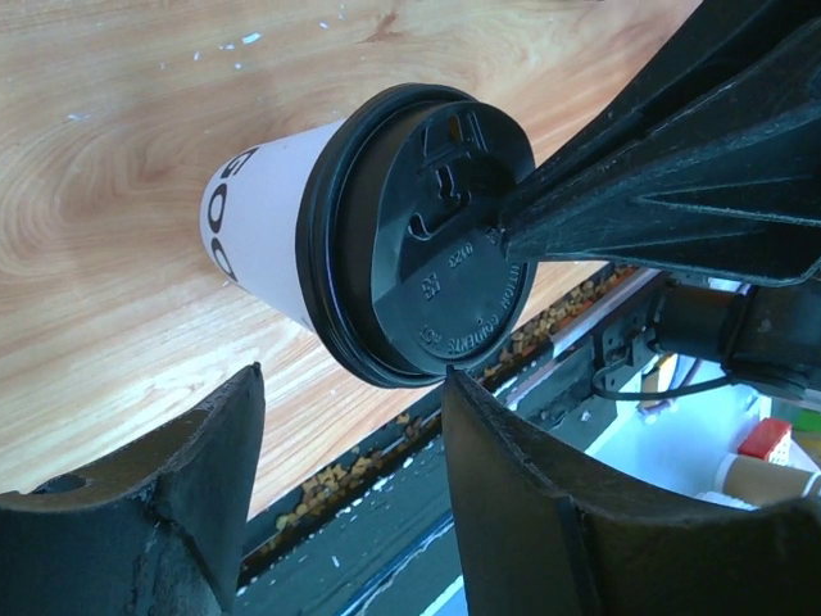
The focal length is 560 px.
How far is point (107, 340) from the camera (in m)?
0.220
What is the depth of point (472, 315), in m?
0.169
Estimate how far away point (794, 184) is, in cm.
13.4
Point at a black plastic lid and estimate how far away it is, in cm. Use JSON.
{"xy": [413, 288], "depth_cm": 14.9}
